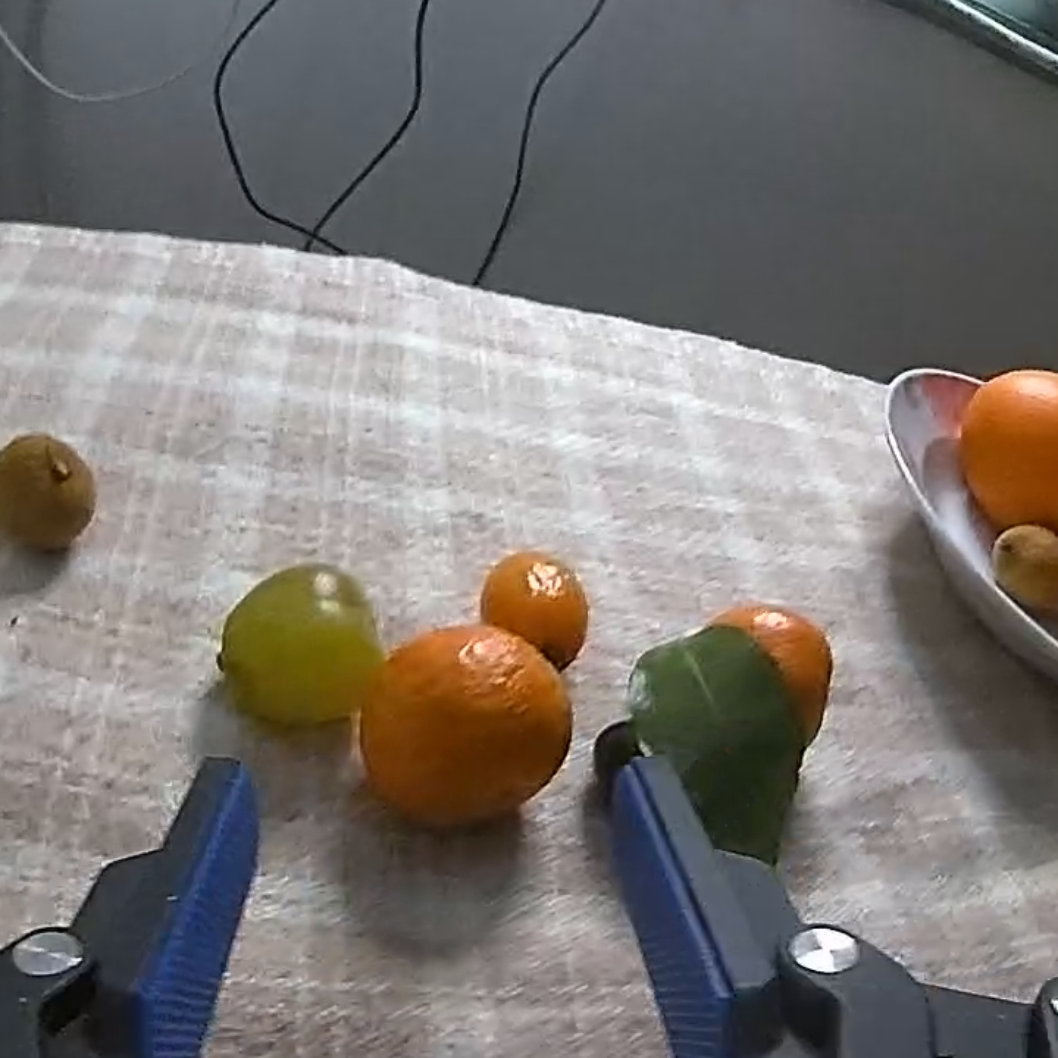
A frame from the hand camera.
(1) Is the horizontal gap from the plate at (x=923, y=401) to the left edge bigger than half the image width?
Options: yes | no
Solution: yes
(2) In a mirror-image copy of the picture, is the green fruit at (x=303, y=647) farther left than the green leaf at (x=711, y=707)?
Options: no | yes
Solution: no
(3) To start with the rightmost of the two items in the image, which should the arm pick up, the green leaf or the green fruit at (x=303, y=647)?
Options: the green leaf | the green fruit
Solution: the green leaf
